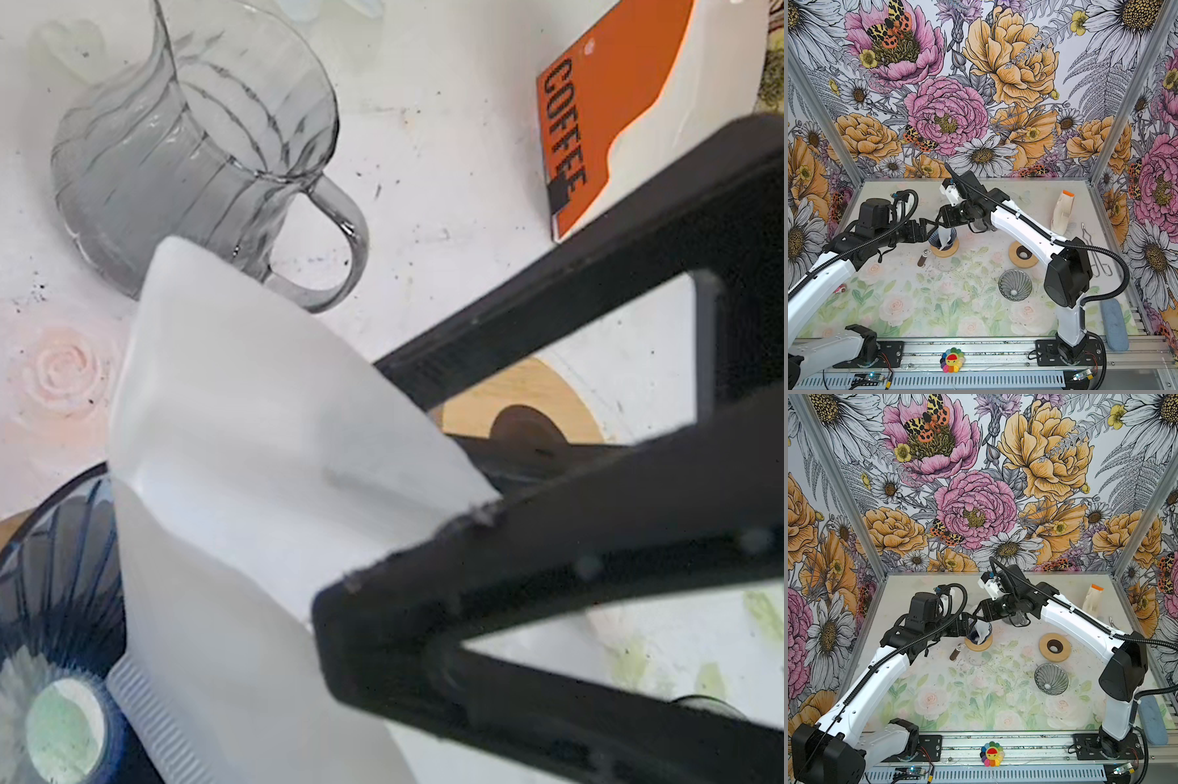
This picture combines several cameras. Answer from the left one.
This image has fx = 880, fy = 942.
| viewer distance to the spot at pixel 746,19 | 55.3 centimetres |
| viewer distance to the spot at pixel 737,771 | 10.9 centimetres |
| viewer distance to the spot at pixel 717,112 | 55.5 centimetres |
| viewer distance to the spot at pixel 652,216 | 13.6 centimetres |
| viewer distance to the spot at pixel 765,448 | 9.3 centimetres |
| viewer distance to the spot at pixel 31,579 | 16.0 centimetres |
